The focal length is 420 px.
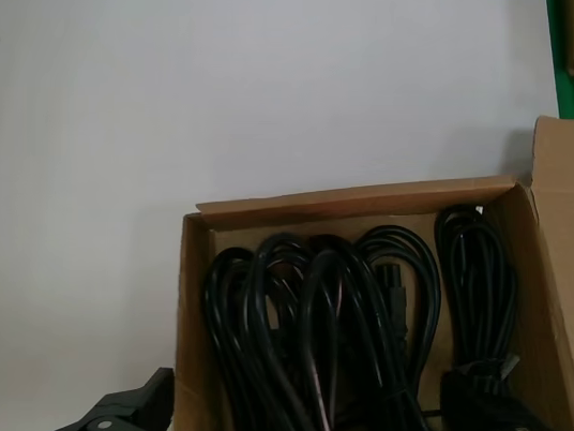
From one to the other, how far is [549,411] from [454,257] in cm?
9.1

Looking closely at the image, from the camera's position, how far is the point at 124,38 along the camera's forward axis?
296mm

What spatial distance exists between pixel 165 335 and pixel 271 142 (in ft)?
0.47

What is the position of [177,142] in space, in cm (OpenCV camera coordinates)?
(-7.4, -5.0, 28.3)

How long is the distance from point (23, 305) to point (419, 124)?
284 millimetres

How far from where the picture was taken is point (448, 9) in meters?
0.31

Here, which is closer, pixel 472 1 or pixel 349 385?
pixel 349 385

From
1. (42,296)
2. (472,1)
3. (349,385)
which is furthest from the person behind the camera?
(472,1)

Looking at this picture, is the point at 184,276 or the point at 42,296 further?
the point at 42,296

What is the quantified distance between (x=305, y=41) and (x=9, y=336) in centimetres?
27.5

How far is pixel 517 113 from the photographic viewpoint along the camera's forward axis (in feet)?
0.96

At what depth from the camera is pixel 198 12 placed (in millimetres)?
301

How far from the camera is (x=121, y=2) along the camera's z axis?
0.30m

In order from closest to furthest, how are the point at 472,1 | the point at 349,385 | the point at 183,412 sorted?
the point at 183,412
the point at 349,385
the point at 472,1

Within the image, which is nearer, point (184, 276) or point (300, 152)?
point (184, 276)

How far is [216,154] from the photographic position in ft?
0.93

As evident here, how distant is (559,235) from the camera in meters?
0.23

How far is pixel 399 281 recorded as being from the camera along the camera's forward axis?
0.805 ft

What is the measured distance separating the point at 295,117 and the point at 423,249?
12.1 centimetres

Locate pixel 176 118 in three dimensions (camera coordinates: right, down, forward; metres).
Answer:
(-0.076, -0.067, 0.286)

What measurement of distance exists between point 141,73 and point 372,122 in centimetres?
16.5

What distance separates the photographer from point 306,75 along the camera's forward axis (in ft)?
0.96

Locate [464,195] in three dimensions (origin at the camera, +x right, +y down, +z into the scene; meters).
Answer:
(0.103, -0.012, 0.244)
